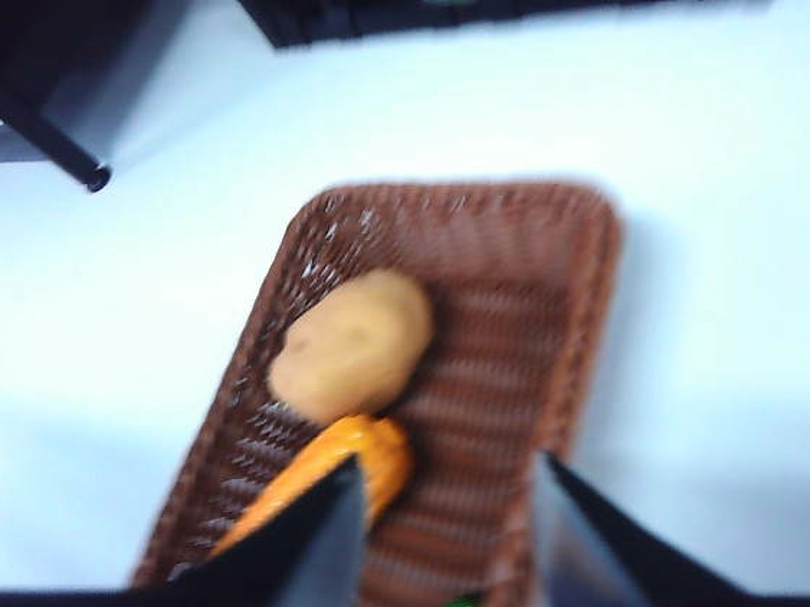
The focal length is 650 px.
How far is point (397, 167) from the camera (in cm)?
46.1
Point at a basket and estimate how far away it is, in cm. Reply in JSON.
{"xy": [514, 259], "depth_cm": 35.5}
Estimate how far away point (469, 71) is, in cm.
47.7
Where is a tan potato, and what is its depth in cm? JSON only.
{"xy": [350, 353], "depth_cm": 31.3}
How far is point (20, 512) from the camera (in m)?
0.444
